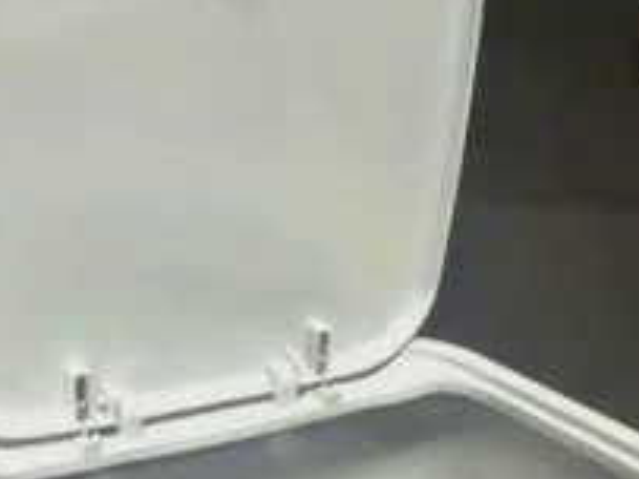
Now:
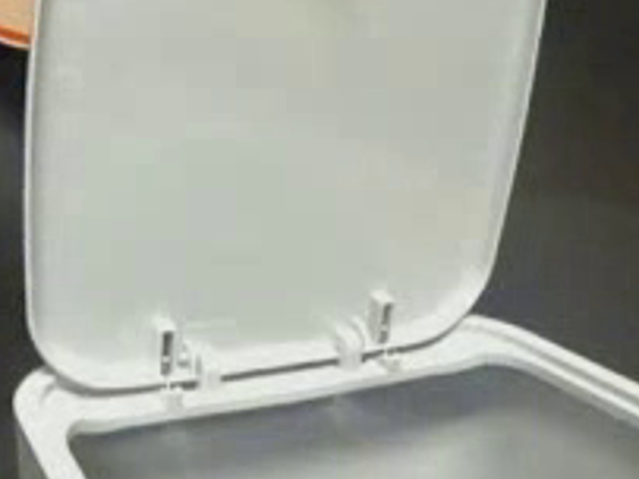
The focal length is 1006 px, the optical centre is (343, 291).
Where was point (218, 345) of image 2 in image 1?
[138, 385]
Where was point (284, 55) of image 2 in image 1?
[193, 67]
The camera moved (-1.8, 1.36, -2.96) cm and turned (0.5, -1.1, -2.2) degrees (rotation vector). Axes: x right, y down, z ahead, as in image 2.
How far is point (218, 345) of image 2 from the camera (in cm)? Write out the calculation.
Same point in image 1: (138, 385)
Lens distortion: too large to triangulate
Estimated depth ~ 37.5 cm
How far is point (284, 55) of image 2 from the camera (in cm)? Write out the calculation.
Same point in image 1: (193, 67)
Lens distortion: too large to triangulate
Estimated depth ~ 34.1 cm
